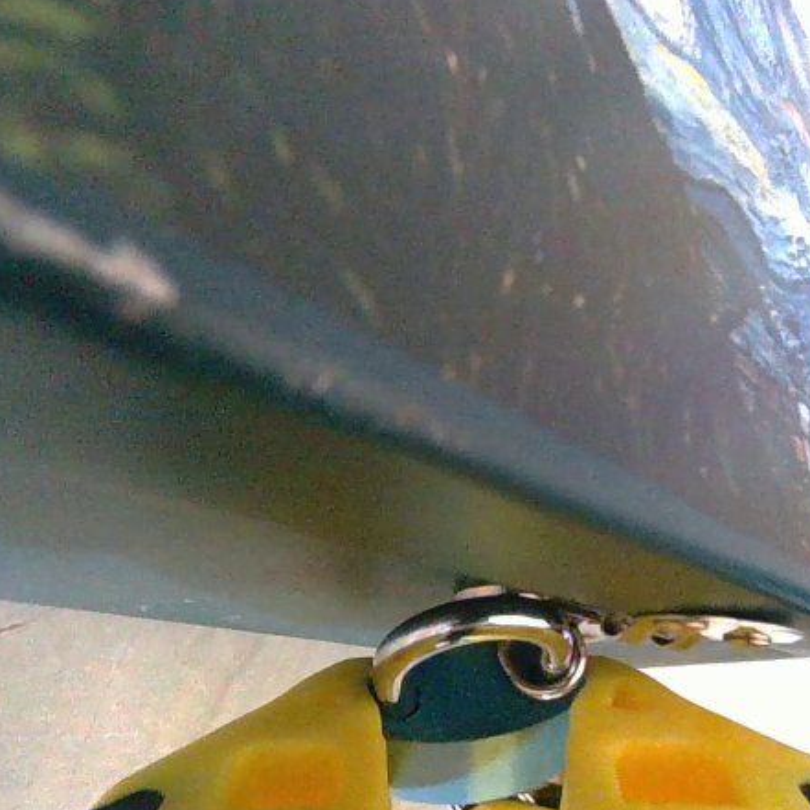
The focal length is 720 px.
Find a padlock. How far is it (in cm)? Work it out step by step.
Position in the image: (478, 676)
Endpoints: (382, 717), (583, 681)
Span in the image = sqrt((583 - 382)**2 + (717 - 681)**2) = 204 px
True span ~ 2.2 cm
Distance = focal length * true span / span in the image = 720 * 2.2 / 204 = 7.8 cm
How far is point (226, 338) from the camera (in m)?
0.033
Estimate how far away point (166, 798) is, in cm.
6.1
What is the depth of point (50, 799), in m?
0.108
